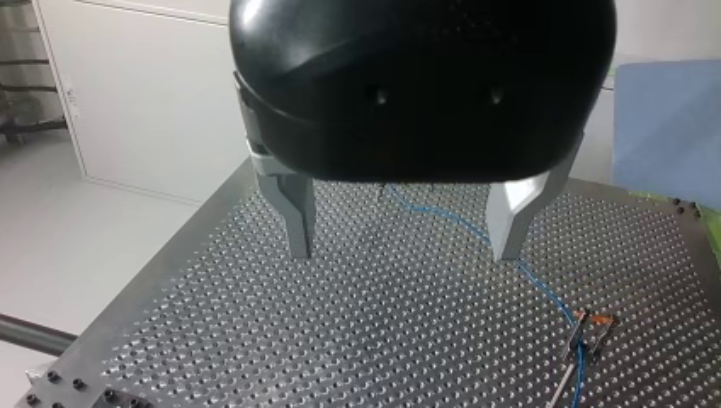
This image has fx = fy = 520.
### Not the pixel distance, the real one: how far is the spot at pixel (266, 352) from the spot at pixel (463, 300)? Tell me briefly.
That's roughly 272 millimeters.

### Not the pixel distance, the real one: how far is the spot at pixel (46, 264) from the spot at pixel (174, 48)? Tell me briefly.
That's roughly 820 millimeters.

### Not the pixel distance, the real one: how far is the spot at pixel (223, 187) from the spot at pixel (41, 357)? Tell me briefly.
That's roughly 1022 millimeters.

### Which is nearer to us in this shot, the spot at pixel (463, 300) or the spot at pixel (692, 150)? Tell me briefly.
The spot at pixel (463, 300) is nearer.

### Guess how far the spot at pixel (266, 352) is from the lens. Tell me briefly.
Somewhere near 604 millimeters.

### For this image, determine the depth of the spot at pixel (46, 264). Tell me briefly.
Maybe 1691 millimeters.

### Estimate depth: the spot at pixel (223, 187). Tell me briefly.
About 867 millimeters from the camera.

